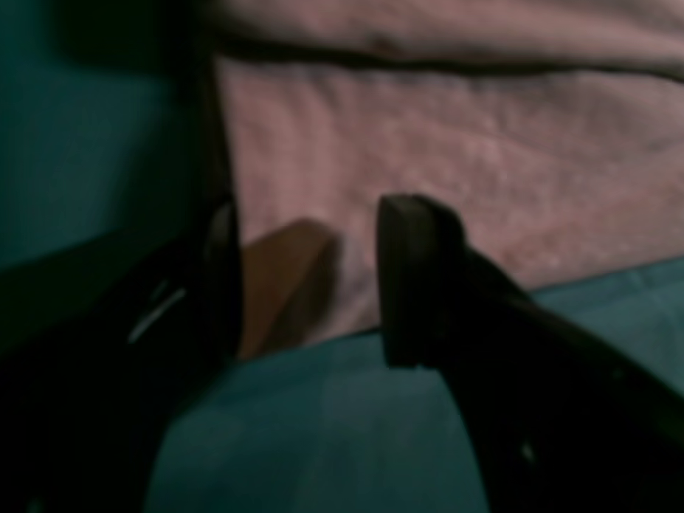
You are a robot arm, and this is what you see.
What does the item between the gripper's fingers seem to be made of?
Soft woven fabric
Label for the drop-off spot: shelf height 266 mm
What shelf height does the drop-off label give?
266 mm
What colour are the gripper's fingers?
The gripper's fingers are black.
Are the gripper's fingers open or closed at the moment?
The gripper is open, with a gap between its two fingers.
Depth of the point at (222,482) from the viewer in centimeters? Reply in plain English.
It's roughly 11.9 cm from the lens.
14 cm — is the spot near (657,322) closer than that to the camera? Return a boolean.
False
